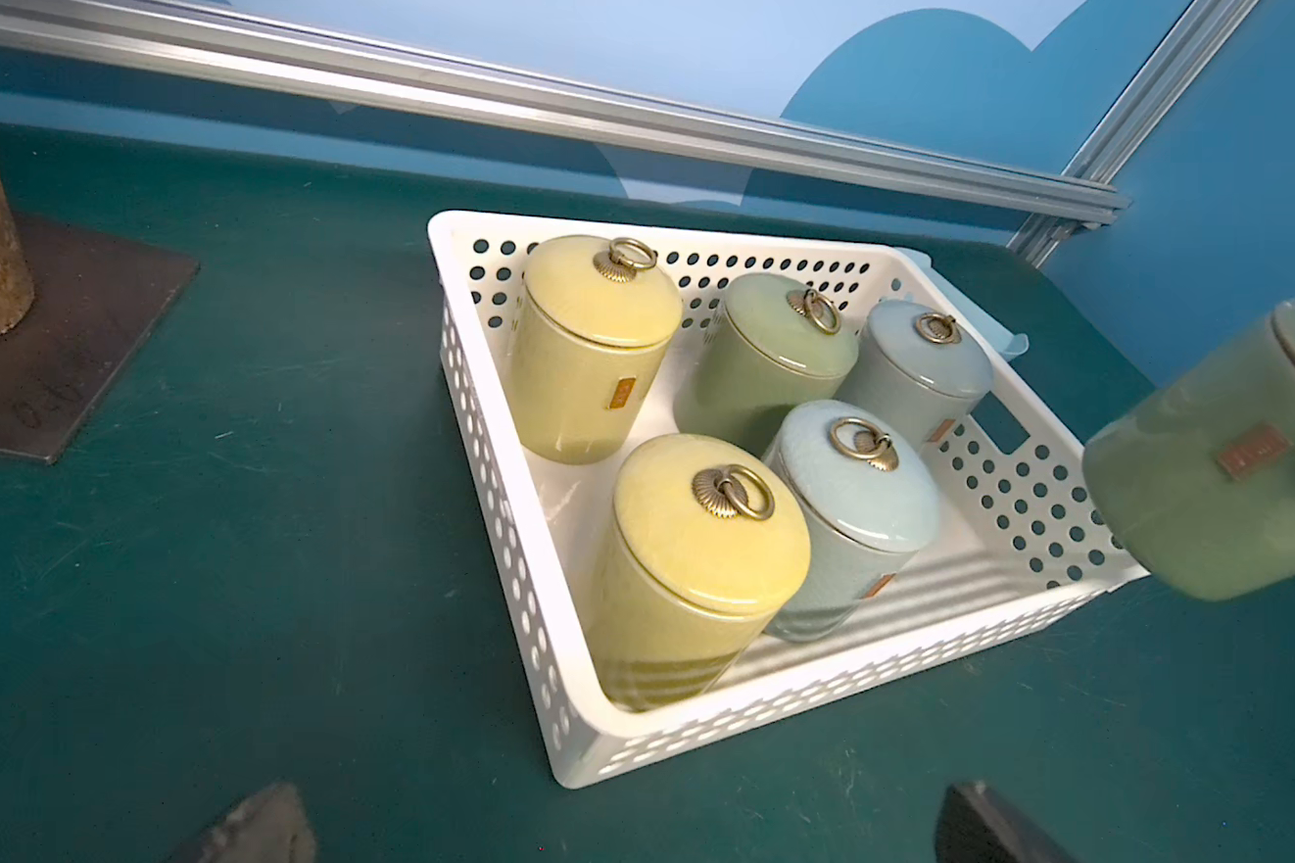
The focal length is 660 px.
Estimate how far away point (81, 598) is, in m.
0.24
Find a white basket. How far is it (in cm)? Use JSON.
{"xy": [785, 682], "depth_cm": 21.7}
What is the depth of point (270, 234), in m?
0.39
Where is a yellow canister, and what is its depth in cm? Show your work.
Location: (699, 567)
Endpoints: (601, 553), (781, 604)
Span in the image = √((781 − 601)² + (604 − 553)²) = 187 px
True span ≈ 6.6 cm
Depth = focal length × true span ÷ span in the image = 660 × 6.6 ÷ 187 = 23.3 cm
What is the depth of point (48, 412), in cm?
27.9
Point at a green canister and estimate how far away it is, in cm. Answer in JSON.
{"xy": [778, 356], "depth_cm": 32.9}
